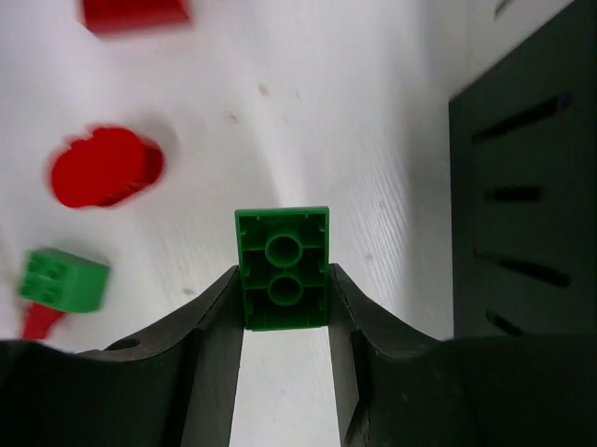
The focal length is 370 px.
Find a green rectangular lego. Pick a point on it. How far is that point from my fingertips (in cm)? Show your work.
Where the fingertips would meet: pixel (287, 273), depth: about 14.9 cm
Green rectangular lego: pixel (283, 270), depth: about 13.9 cm
Ahead = object depth - fingertip depth = 13.9 - 14.9 = -1.0 cm
Right of the fingertips: about -0.1 cm
Down from the fingertips: about -0.2 cm
Straight-line distance = sqrt(ahead^2 + right^2 + down^2) = sqrt((-1.0)^2 + (-0.1)^2 + (-0.2)^2) = 1.0 cm
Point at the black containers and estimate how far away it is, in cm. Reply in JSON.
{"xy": [527, 186], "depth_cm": 14.9}
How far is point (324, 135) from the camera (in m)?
0.240
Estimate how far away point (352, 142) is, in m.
0.240
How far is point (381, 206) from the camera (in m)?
0.241
